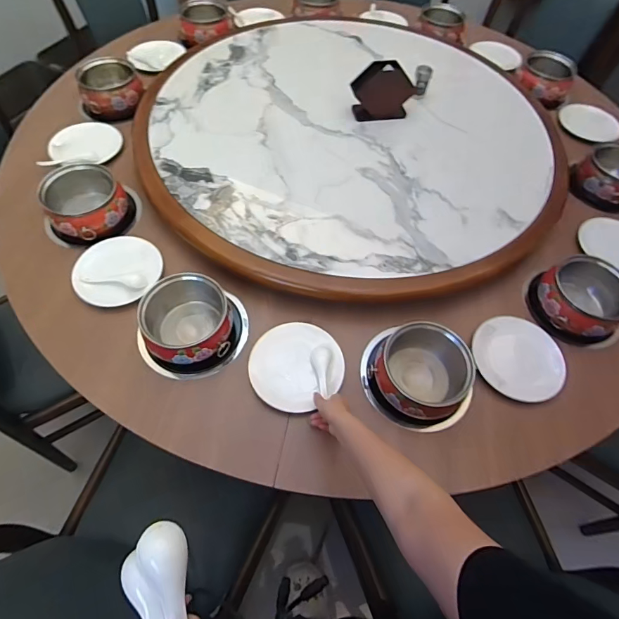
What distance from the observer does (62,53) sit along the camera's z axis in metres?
2.208

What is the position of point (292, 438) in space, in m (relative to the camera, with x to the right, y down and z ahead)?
(-0.030, 0.235, 0.716)

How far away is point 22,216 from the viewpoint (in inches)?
36.75

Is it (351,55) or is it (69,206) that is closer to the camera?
(69,206)

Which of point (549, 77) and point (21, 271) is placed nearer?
point (21, 271)

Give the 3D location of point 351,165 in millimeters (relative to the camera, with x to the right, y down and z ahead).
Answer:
(105, -359, 982)

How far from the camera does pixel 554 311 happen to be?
2.735 ft

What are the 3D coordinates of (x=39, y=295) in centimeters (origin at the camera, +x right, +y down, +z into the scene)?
(-56.6, -2.9, 82.3)

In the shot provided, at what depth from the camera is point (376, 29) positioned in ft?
4.524

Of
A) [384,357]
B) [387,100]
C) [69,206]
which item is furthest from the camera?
[387,100]

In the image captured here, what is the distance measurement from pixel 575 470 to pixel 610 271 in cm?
59.7

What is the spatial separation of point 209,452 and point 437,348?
469mm

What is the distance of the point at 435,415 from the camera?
69.2 cm

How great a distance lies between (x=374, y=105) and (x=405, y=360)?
2.310ft

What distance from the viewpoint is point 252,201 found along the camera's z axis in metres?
0.908

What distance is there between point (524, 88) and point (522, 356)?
0.978 m

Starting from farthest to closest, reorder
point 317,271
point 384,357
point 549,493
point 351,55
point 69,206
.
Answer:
point 549,493
point 351,55
point 69,206
point 317,271
point 384,357

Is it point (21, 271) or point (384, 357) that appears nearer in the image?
point (384, 357)

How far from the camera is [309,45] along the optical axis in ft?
4.076

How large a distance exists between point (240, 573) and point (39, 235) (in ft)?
2.979

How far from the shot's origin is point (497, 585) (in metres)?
0.837

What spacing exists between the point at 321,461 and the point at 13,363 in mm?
876

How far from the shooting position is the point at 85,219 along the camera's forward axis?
881mm
